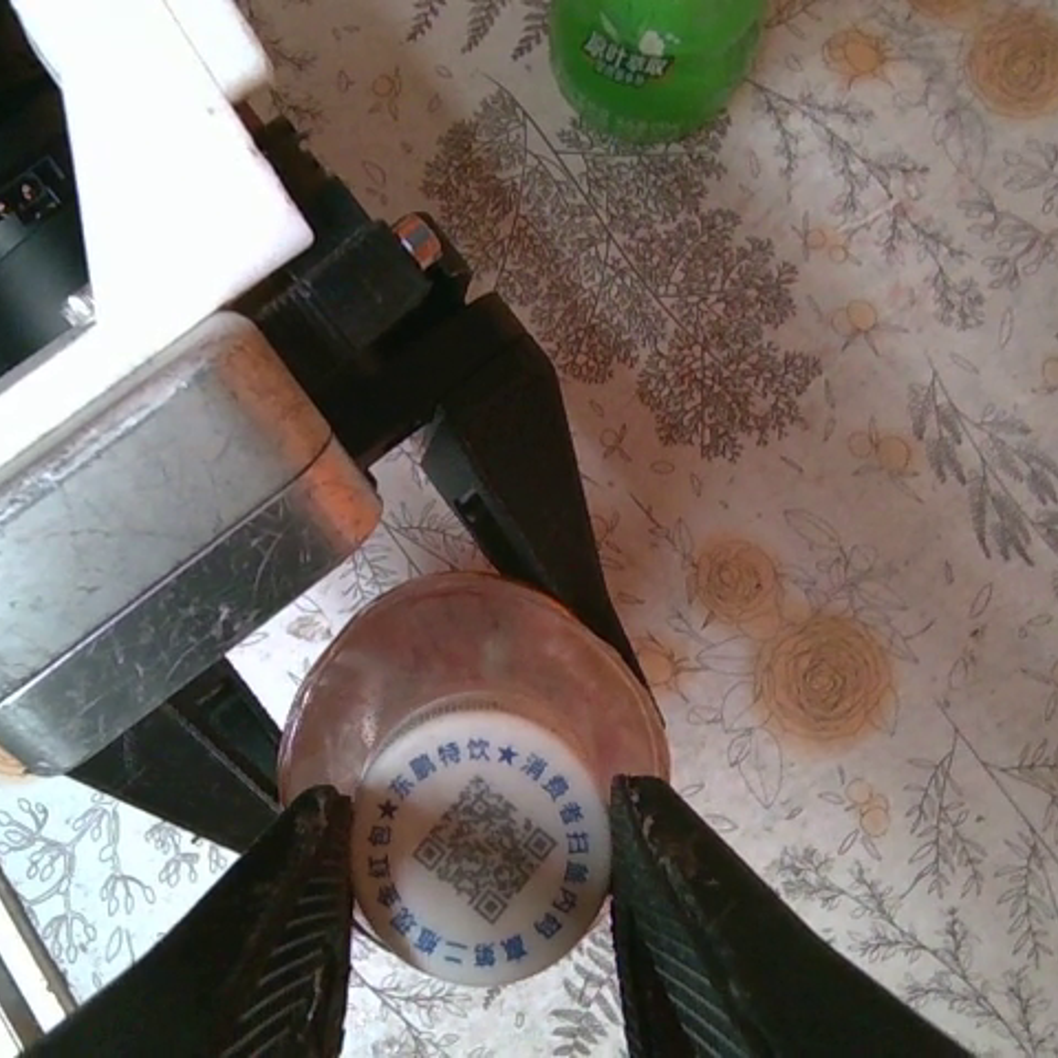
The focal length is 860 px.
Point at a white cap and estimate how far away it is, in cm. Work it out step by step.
Position in the image: (479, 843)
Opposite edges: (481, 695), (481, 984)
Apparent size = 984 - 695 = 289 px
Actual size ≈ 3.1 cm
Depth = focal length · actual size / apparent size = 860 · 3.1 / 289 = 9.2 cm
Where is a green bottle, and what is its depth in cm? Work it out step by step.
Position in the image: (646, 71)
Opposite edges: (554, 71), (746, 71)
Apparent size = 746 - 554 = 192 px
Actual size ≈ 6.0 cm
Depth = focal length · actual size / apparent size = 860 · 6.0 / 192 = 26.9 cm
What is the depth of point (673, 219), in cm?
29.0
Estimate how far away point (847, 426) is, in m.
0.282
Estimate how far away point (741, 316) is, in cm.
28.6
